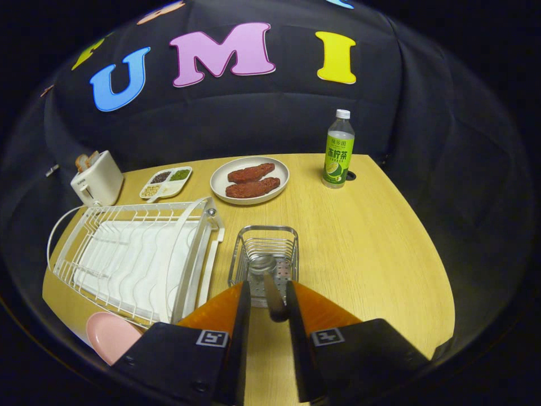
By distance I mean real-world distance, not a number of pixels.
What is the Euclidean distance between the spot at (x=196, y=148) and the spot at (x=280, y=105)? About 35.6 centimetres.
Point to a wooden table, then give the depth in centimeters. (x=371, y=248), 28.1 centimetres
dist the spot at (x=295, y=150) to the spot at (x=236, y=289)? About 63.6 centimetres.
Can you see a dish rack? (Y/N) Y.
